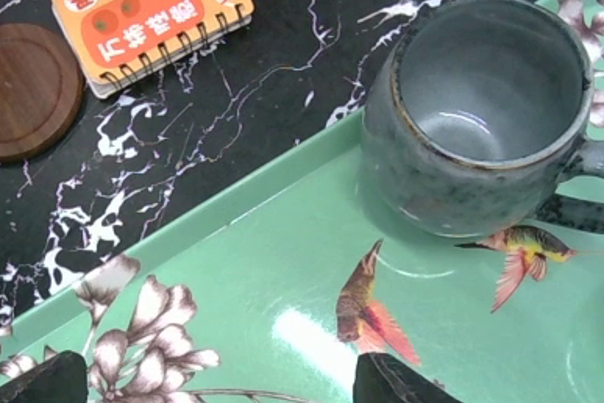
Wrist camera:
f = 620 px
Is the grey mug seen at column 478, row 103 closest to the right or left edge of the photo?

right

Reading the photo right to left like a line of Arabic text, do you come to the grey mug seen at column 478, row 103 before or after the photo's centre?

before

